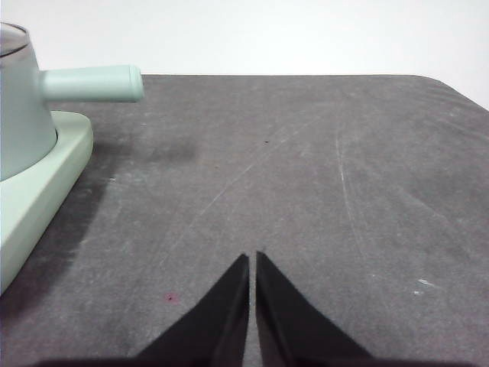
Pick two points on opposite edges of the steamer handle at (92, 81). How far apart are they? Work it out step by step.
Actual size ≈ 2.8 cm
Edges: (92, 67), (92, 101)
Size in the image = 101 - 67 = 34 px
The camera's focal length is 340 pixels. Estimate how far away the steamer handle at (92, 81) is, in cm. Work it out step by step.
Depth = focal length × actual size / size in the image = 340 × 2.8 / 34 = 28.0 cm
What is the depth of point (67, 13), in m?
0.611
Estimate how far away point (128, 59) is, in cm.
66.3
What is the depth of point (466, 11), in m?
0.653
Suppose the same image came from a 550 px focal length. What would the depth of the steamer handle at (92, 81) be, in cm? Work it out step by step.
Depth = focal length × actual size / size in the image = 550 × 2.8 / 34 = 45.3 cm
